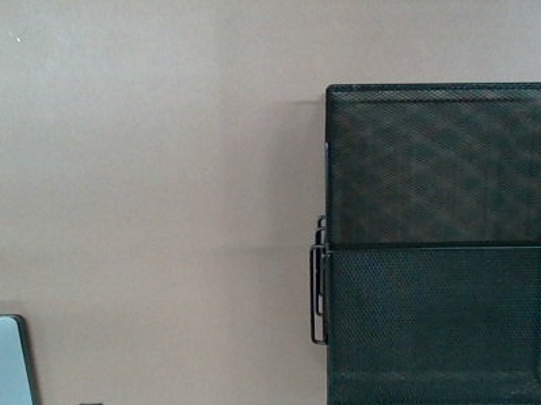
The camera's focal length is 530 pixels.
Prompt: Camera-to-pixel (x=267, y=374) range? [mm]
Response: About 610 mm.

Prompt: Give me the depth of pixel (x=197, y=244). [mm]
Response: 592 mm.

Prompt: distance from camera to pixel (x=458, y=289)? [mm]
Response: I'd estimate 572 mm.

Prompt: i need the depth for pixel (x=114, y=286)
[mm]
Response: Looks like 608 mm.

